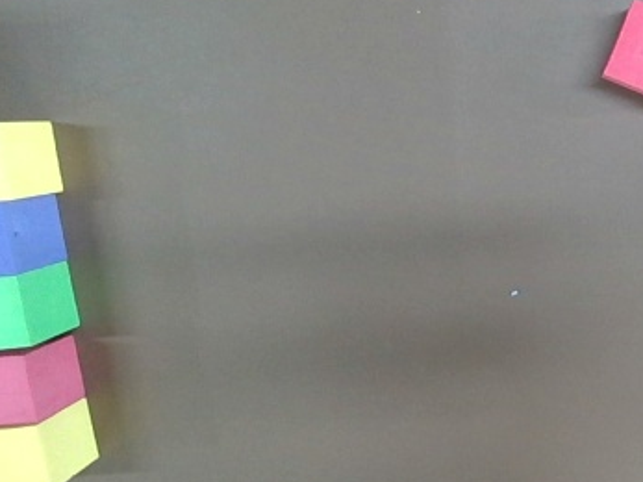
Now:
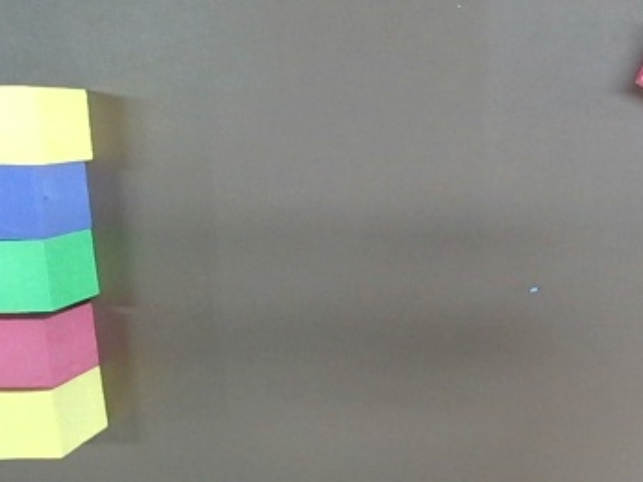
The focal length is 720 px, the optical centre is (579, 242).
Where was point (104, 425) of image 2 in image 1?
[94, 457]
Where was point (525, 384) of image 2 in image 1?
[513, 388]
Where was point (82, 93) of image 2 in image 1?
[47, 125]
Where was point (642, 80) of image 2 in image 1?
[606, 74]
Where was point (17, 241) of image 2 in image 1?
out of view
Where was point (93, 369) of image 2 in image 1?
[79, 402]
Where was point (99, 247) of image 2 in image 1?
[76, 278]
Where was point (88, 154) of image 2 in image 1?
[57, 186]
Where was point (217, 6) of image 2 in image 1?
[176, 28]
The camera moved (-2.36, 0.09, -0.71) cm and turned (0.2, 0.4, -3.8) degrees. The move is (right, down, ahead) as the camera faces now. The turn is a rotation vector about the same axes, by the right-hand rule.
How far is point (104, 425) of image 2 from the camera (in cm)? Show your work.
In image 1: (94, 457)
Lens distortion: small
Without the rotation = (94, 457) rotated by (-0.2, -0.4, 3.8) degrees = (73, 428)
Shift in x = 73 − 104 = -31 px
Pixels from centre = 73 − 579 = -506 px
Depth = (focal length × move right − pixels from centre × move ahead) / shift = (720 × (-2.36) − (-506) × (-0.71)) / (-31) = (-1699.2 − 359.26) / (-31) = -2058.46 / (-31) = 66.4 cm
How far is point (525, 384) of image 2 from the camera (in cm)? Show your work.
In image 1: (513, 388)
Lens distortion: small
Without the rotation = (513, 388) rotated by (-0.2, -0.4, 3.8) degrees = (498, 386)
Shift in x = 498 − 525 = -27 px
Pixels from centre = 498 − 579 = -81 px
Depth = (focal length × move right − pixels from centre × move ahead) / shift = (720 × (-2.36) − (-81) × (-0.71)) / (-27) = (-1699.2 − 57.51) / (-27) = -1756.71 / (-27) = 65.1 cm
